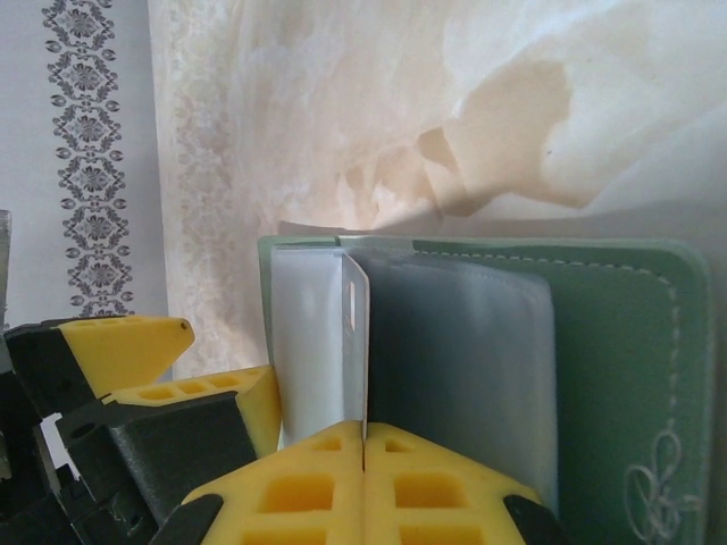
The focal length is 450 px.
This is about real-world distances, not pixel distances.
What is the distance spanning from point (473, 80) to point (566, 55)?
0.070 feet

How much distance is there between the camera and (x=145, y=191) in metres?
0.575

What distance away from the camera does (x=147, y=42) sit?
0.556 metres

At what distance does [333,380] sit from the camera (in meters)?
0.148

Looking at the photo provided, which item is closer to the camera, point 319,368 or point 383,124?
point 383,124

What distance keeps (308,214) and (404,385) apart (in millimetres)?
78

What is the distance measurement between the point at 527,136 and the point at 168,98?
1.402 feet

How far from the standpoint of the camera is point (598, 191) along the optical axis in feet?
0.228

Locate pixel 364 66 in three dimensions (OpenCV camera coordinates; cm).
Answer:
(0.0, -5.9, 12.4)

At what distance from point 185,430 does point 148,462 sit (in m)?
0.013

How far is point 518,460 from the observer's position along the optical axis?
0.084 metres

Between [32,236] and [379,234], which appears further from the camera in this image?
[32,236]

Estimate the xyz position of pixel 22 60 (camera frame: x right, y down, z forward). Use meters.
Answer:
(-0.386, -0.245, 0.501)

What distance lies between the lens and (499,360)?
0.286 ft

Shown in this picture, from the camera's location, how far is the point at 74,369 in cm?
21.8

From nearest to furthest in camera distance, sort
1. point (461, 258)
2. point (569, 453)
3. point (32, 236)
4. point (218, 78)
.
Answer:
point (569, 453), point (461, 258), point (218, 78), point (32, 236)

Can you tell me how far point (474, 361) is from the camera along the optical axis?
0.094 metres

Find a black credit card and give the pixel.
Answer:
[366,342]
